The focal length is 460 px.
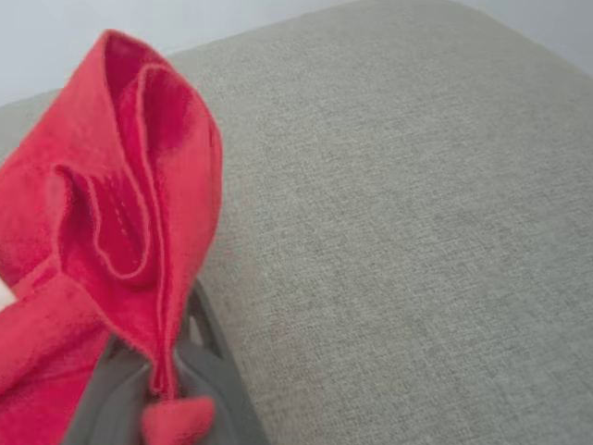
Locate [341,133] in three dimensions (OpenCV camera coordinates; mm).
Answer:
(21, -44, 248)

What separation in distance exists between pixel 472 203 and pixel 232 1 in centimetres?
37.8

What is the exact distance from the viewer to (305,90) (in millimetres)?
282

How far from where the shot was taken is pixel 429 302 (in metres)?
0.175

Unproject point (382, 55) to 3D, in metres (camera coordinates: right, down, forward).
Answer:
(0.049, -0.100, 0.309)

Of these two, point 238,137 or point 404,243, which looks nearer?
point 404,243

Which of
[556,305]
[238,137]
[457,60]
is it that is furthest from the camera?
[457,60]

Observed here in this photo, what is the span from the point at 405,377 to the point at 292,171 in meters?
0.110

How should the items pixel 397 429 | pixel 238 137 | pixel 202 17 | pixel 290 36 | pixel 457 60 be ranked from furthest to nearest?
pixel 202 17 → pixel 290 36 → pixel 457 60 → pixel 238 137 → pixel 397 429

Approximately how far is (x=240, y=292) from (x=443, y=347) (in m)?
0.072

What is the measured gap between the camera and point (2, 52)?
16.61 inches

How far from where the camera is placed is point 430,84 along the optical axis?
11.01 inches

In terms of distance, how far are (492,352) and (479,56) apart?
0.202m

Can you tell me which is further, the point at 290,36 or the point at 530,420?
the point at 290,36

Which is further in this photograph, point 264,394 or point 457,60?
point 457,60

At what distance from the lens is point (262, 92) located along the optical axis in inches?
11.21

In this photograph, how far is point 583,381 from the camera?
156 mm

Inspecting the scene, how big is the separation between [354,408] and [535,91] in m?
0.207

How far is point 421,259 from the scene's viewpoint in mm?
188

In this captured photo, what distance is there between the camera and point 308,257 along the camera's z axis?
0.189 metres

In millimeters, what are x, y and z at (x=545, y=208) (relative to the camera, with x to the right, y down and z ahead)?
(96, -4, 208)

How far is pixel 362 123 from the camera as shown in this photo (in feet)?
0.831

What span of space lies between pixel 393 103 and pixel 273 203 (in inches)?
3.81
